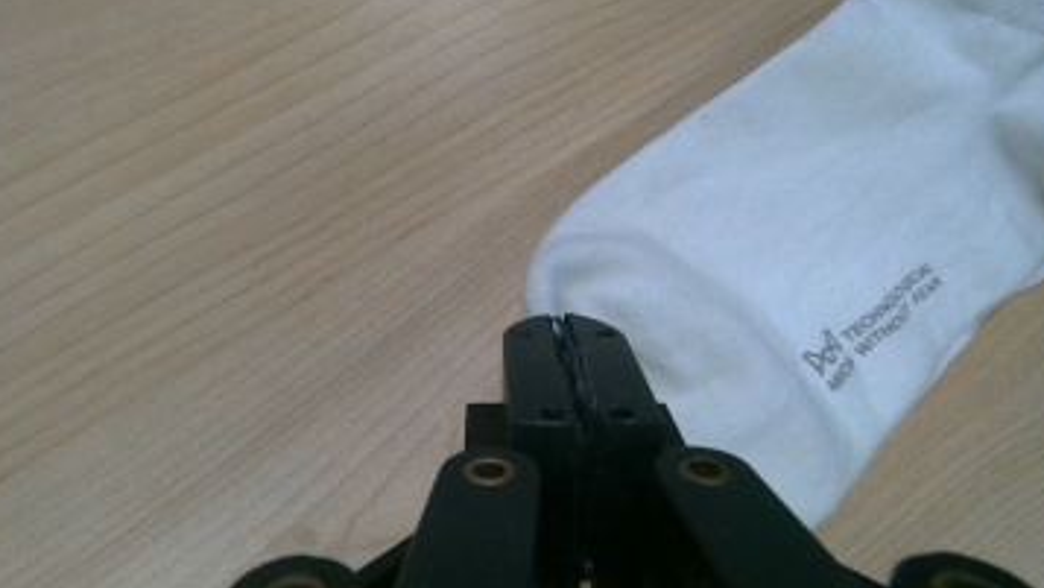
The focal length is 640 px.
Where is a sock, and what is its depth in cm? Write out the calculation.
Position in the image: (799, 250)
Endpoints: (753, 77), (984, 313)
Apparent size = √((984 − 753)² + (313 − 77)²) = 330 px
Physical size ≈ 8.5 cm
Distance = focal length × physical size ÷ apparent size = 640 × 8.5 ÷ 330 = 16.5 cm
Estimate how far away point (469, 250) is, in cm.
16.4
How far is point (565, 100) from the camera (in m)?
0.183
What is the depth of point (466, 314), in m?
0.157
